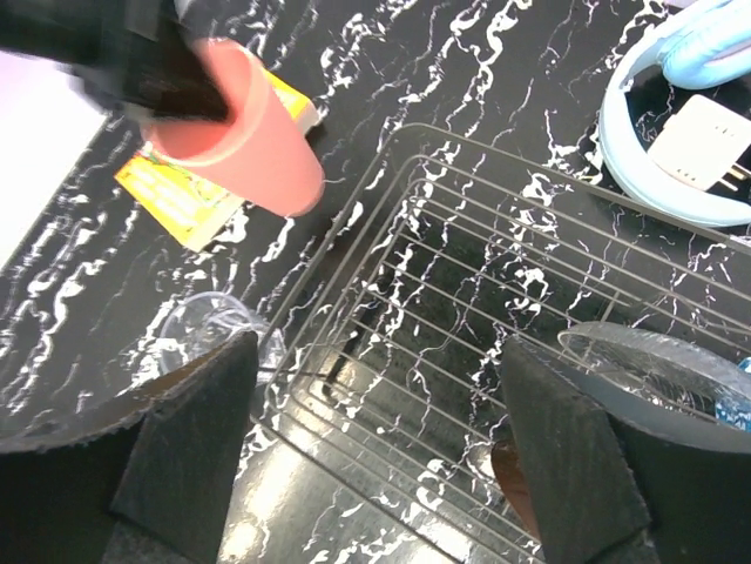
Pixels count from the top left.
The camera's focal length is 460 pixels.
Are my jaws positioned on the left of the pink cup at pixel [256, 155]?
Nope.
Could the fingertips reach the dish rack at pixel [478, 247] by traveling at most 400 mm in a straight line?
Yep.
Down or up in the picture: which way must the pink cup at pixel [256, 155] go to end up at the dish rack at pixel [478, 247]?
down
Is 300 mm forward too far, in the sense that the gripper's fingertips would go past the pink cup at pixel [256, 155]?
Yep.
